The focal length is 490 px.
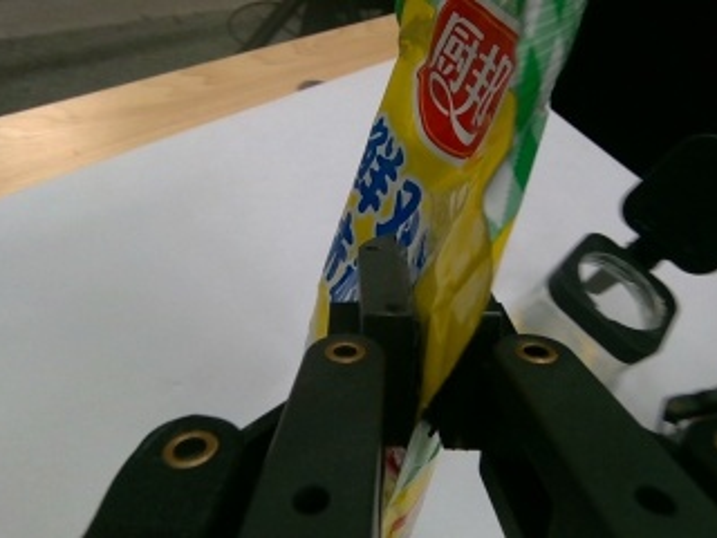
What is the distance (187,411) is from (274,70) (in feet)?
1.16

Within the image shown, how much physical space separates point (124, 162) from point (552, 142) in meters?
0.43

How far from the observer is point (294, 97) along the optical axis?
1.435ft

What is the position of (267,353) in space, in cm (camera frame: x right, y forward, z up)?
(-5.4, 29.2, -5.0)

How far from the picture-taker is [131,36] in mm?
1464

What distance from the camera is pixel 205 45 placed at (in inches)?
60.63

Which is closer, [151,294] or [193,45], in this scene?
[151,294]

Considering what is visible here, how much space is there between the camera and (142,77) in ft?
4.53

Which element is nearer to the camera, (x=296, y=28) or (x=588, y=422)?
(x=588, y=422)

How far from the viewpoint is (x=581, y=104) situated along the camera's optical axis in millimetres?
709

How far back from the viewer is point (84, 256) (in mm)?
290

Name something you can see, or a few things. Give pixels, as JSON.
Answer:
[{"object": "bag", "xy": [447, 202]}]

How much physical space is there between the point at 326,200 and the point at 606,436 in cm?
33.4

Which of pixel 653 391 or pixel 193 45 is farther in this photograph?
pixel 193 45

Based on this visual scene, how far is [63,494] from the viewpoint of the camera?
0.22 m

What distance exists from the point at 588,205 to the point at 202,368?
39.8cm

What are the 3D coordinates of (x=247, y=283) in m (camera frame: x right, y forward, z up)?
(-0.072, 0.314, -0.009)

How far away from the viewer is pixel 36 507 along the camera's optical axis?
21.5 centimetres
